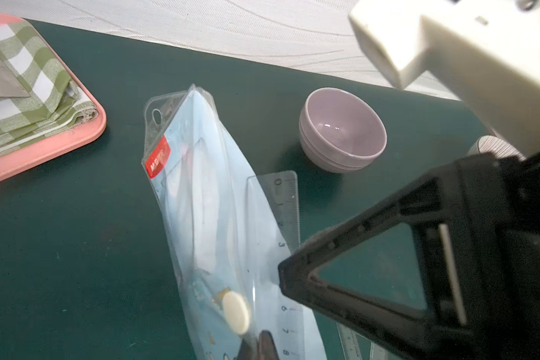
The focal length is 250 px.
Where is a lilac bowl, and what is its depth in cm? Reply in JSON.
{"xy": [343, 132], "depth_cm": 36.1}
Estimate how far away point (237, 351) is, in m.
0.085
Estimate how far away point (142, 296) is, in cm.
22.3
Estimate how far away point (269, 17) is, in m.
0.400
